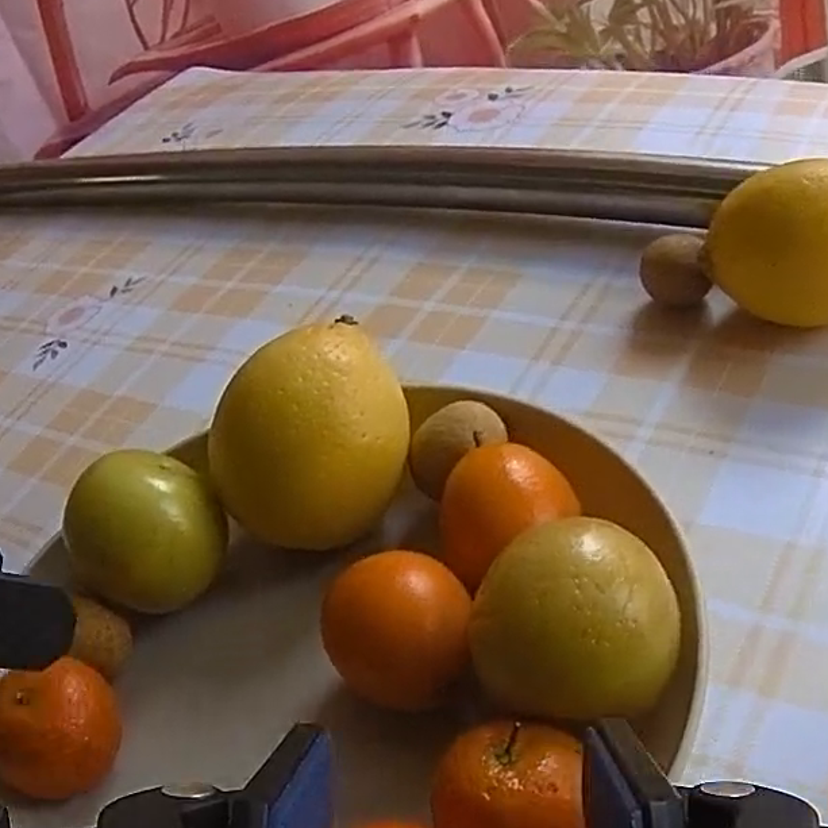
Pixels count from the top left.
A string stretched from the small brown fruit near (463,426) to the lemon near (801,243) would measure 0.121 meters.
Relative to the camera, the large yellow fruit near (305,450) sits at a depth of 0.261 meters.
As far as I can tell, the cream plate near (223,676) is 0.269 meters from the camera.
The large yellow fruit near (305,450) is roughly 0.058 meters across.
